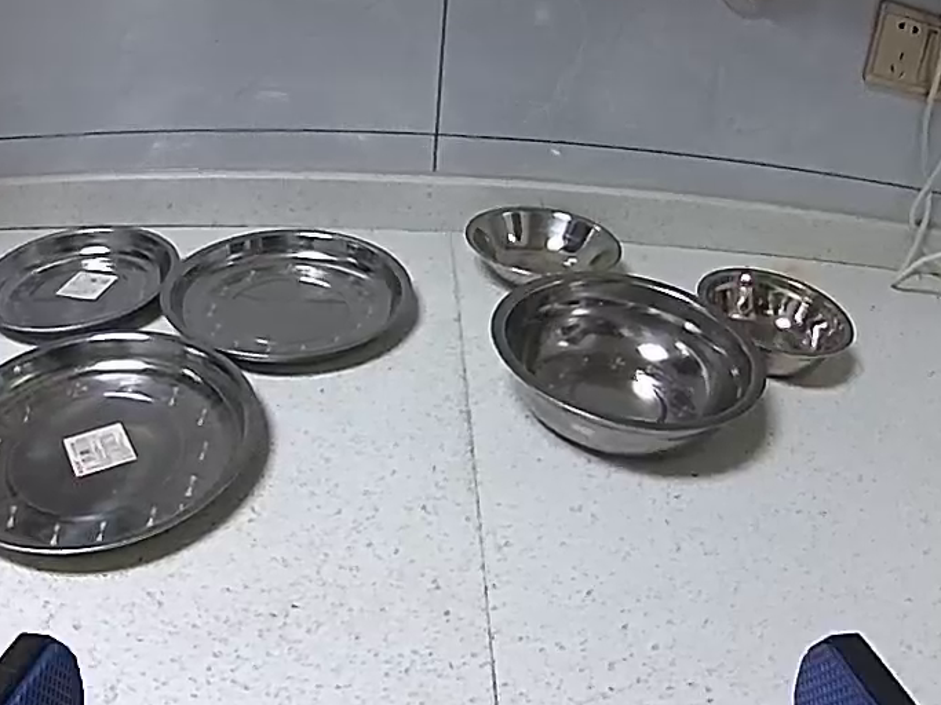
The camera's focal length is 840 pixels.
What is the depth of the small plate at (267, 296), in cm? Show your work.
Real span ≈ 19.4 cm
Opposite edges: (161, 299), (414, 299)
Span in the image = 414 - 161 = 253 px
Distance from the camera = focal length × real span / span in the image = 840 × 19.4 / 253 = 64.4 cm
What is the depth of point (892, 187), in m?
0.753
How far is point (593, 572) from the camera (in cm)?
44.6
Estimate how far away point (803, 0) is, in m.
0.642
